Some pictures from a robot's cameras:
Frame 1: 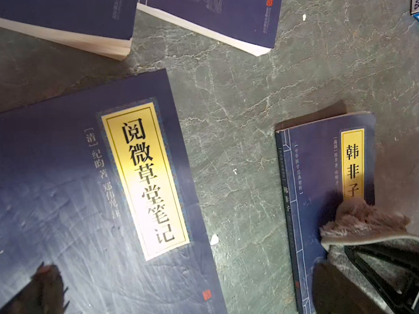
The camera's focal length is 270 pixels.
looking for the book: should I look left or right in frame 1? left
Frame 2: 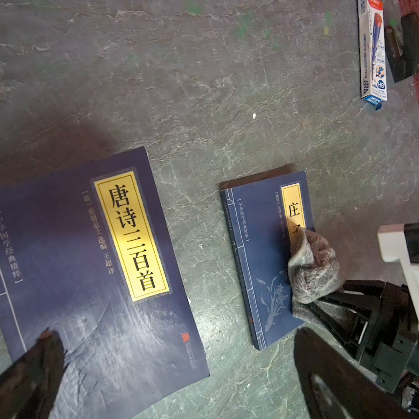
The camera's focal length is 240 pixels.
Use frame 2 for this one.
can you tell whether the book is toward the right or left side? left
